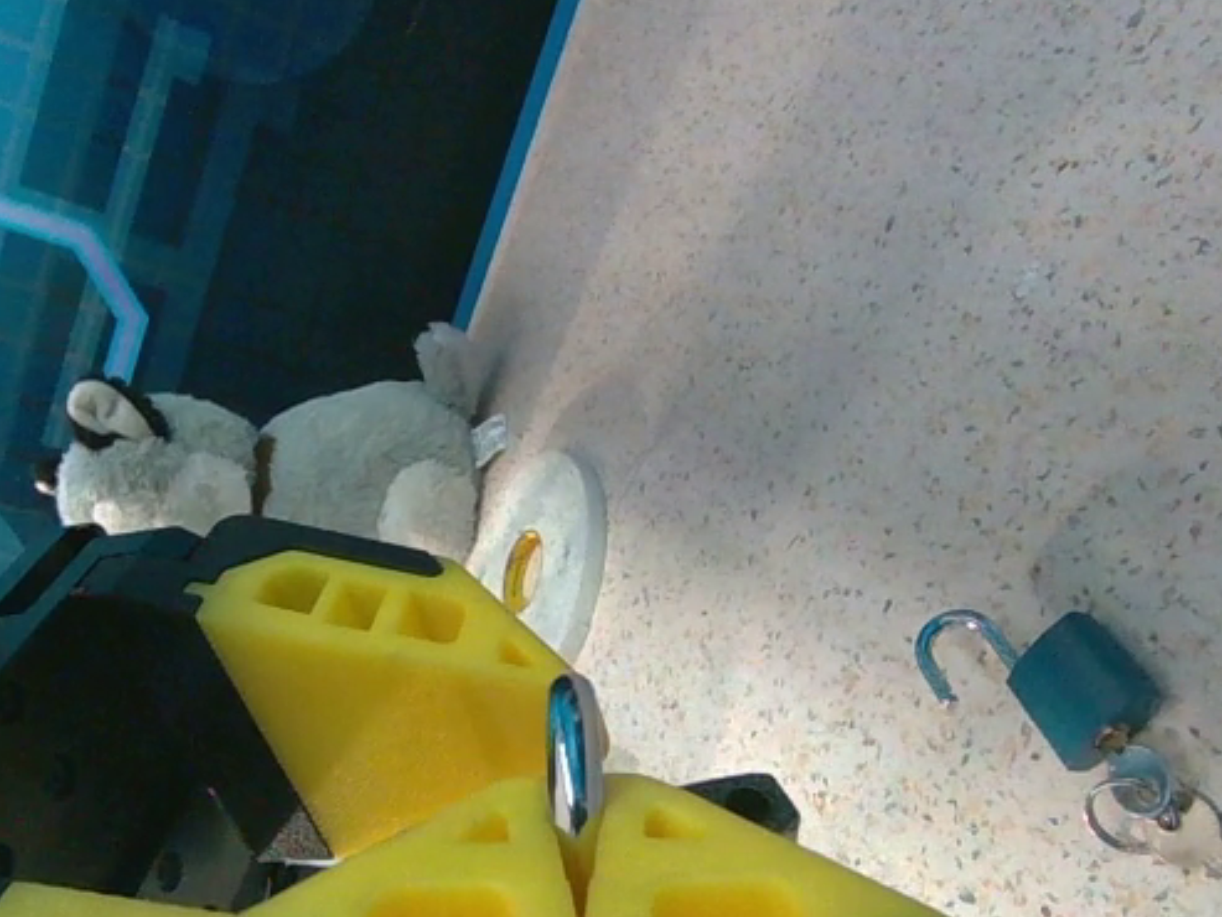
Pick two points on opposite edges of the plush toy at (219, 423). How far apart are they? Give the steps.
Physical size ~ 22.3 cm
Edge pixels: (67, 412), (492, 445)
Size in pixels = sqrt((492 - 67)**2 + (445 - 412)**2) = 426 px
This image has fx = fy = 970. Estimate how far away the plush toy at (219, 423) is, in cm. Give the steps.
Depth = focal length * physical size / size in pixels = 970 * 22.3 / 426 = 50.8 cm
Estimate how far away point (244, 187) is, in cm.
67.0
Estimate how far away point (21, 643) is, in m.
0.14
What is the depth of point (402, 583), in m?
0.15
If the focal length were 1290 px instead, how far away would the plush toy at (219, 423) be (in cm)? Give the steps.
Depth = focal length * physical size / size in pixels = 1290 * 22.3 / 426 = 67.5 cm
